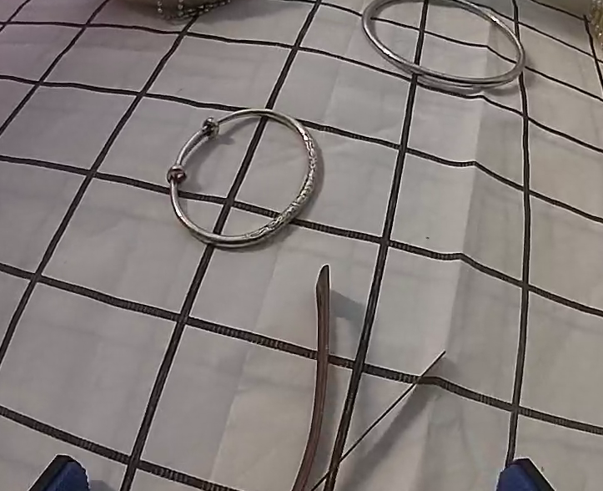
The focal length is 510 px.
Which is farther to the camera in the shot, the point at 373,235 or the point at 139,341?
the point at 373,235

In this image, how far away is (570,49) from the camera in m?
0.226

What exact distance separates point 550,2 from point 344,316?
0.244 m

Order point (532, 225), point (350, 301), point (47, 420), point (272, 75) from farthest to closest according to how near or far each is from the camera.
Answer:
point (272, 75) > point (532, 225) > point (350, 301) > point (47, 420)

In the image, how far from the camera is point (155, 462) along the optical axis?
112 millimetres

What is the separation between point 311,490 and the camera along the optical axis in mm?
111

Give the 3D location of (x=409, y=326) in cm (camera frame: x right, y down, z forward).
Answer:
(3.0, 2.2, 13.6)

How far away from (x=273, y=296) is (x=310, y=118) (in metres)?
0.069

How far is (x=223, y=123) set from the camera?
166 mm

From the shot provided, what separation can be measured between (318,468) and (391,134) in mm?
113

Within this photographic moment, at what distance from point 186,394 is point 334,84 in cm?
12.3

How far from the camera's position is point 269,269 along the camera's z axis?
142 mm

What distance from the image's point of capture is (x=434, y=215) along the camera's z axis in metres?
0.157

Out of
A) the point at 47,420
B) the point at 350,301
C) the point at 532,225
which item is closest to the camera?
the point at 47,420

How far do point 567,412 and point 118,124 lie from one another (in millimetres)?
171

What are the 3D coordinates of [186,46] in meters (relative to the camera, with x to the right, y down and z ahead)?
(-0.046, -0.082, 0.193)

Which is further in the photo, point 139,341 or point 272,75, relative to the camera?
point 272,75

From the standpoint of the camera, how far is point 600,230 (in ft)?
0.539

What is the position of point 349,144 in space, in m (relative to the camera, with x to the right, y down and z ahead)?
(0.016, -0.034, 0.170)

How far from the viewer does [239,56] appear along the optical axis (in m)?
0.190

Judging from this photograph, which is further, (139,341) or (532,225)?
(532,225)

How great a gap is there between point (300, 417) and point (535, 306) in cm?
8.0

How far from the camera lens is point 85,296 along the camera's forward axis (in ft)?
0.438
